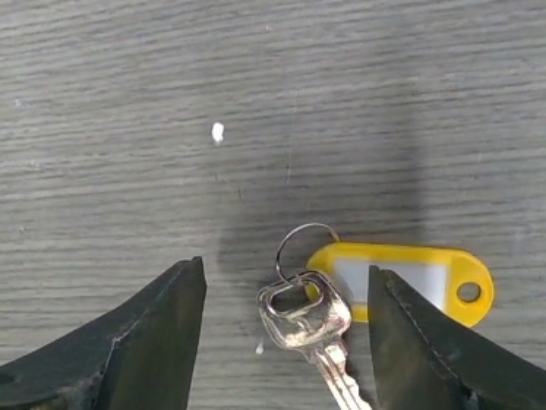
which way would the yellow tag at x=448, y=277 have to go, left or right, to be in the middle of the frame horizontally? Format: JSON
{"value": "left"}
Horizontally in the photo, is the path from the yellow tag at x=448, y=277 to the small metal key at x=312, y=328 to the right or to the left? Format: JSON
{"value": "left"}
